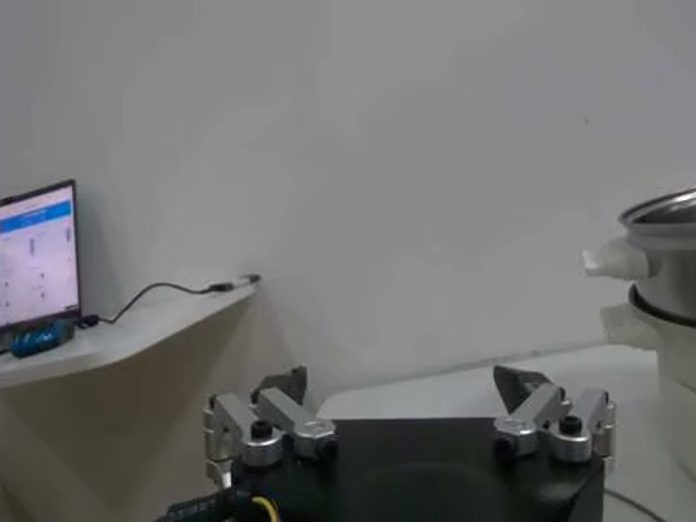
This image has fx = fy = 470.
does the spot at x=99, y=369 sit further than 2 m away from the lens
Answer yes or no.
No
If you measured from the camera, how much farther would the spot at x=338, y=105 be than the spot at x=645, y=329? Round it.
The spot at x=338, y=105 sits 0.36 m further back.
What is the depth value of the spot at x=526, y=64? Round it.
Somewhere near 0.65 m.
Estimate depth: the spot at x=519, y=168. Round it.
Close to 0.67 m.
